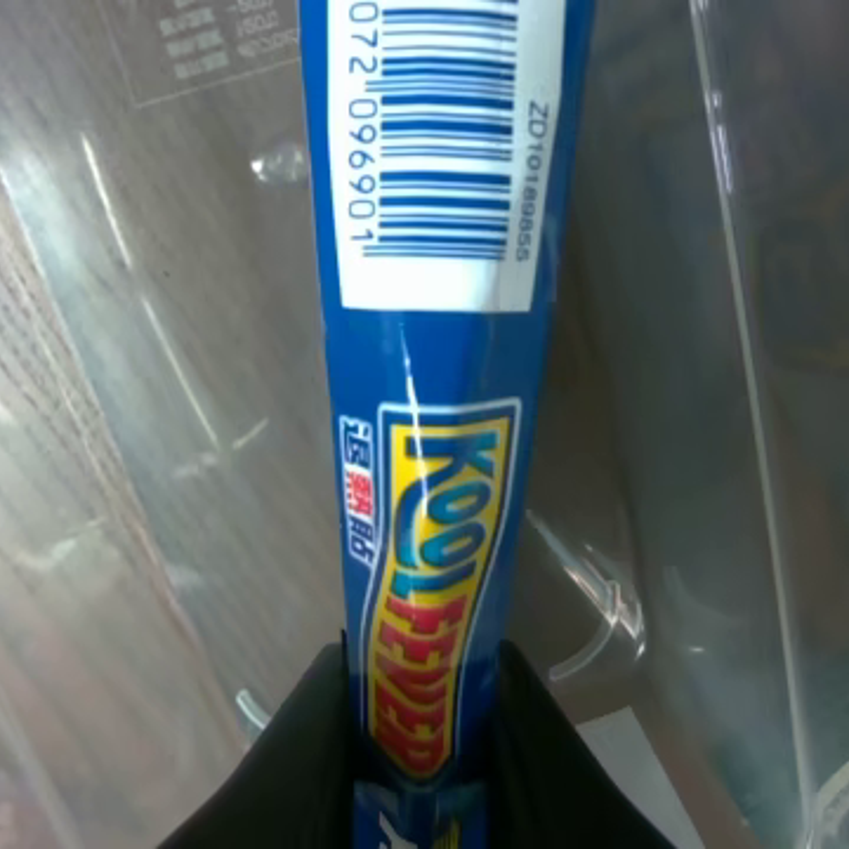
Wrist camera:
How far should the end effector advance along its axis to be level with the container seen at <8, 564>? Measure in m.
0.077 metres in the pointing direction.
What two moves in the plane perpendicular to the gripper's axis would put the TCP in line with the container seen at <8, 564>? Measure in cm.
Move the gripper 9.7 centimetres to the left and 3.4 centimetres down.
